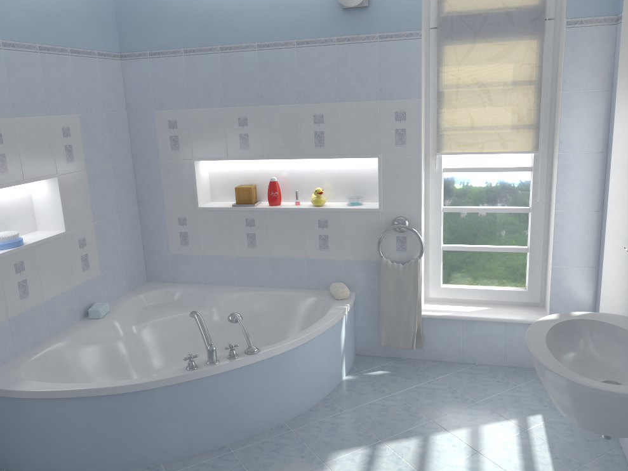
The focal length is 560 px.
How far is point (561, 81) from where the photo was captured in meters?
3.09

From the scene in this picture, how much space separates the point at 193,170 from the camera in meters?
3.80

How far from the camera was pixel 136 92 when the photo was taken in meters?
3.78

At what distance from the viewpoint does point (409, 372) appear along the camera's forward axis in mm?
3526

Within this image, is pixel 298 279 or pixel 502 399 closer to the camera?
pixel 502 399

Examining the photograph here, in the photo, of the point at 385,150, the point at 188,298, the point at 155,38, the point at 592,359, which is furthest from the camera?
the point at 188,298

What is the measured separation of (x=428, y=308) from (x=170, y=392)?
1.75m

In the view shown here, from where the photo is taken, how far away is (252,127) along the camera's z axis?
11.9ft

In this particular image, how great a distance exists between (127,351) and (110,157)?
49.6 inches

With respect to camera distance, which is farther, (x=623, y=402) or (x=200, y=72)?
(x=200, y=72)

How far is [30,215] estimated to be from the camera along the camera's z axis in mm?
3274

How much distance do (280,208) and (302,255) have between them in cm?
35

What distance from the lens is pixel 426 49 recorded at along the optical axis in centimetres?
343

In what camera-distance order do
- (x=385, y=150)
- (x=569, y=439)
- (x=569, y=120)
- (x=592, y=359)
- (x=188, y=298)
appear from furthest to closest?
(x=188, y=298) → (x=385, y=150) → (x=569, y=120) → (x=569, y=439) → (x=592, y=359)

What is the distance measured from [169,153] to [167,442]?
1.93m

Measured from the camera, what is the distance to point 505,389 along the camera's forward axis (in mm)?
3276

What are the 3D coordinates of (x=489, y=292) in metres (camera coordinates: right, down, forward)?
(1.14, 0.37, 3.66)

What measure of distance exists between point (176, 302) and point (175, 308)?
0.11 m

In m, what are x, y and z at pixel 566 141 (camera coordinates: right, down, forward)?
(1.41, -0.52, 3.15)

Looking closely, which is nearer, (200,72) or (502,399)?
(502,399)

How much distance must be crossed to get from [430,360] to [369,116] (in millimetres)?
1619

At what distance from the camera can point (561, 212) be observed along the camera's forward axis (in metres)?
3.25

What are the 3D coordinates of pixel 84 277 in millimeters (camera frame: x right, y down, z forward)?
(-1405, 254, 3446)
